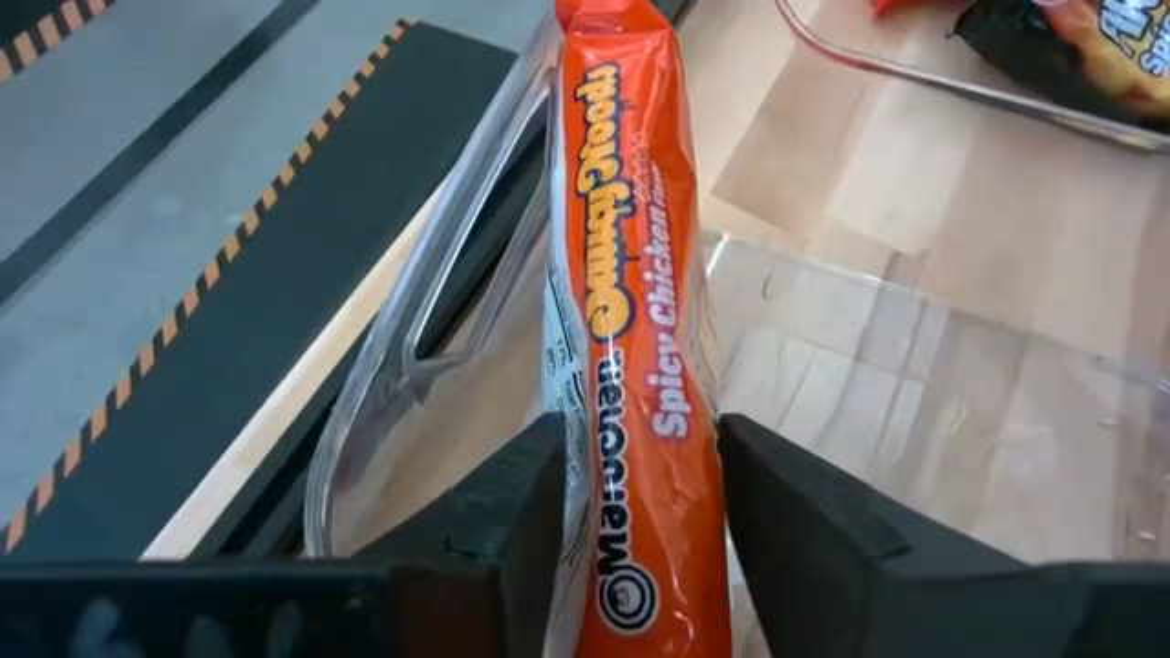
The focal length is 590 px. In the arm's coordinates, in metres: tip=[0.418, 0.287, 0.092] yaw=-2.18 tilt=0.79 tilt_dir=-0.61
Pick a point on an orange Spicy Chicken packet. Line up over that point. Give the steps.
Orange Spicy Chicken packet: pixel (622, 348)
Spot straight below the gripper: (645, 437)
Gap right in the picture ≈ -0.005 m
Gap up in the picture ≈ 0.009 m
Picture right, in the arm's axes = (cos(yaw), sin(yaw)) = (cos(-2.18), sin(-2.18)) = (-0.572, -0.820)
Picture up, in the arm's axes = (-sin(yaw), cos(yaw)) = (0.820, -0.572)
Move = gap right × picture right + gap up × picture up = -0.005 × (-0.572, -0.820) + 0.009 × (0.820, -0.572) = (0.010, -0.001) m
New position = tip + move = (0.418, 0.287) + (0.010, -0.001) = (0.428, 0.286) m
Length of the move = √(0.010² + (-0.001)²) = 0.010 m
Lined up to begin with (within 0.02 m)? 0.010 < 0.02, so yes
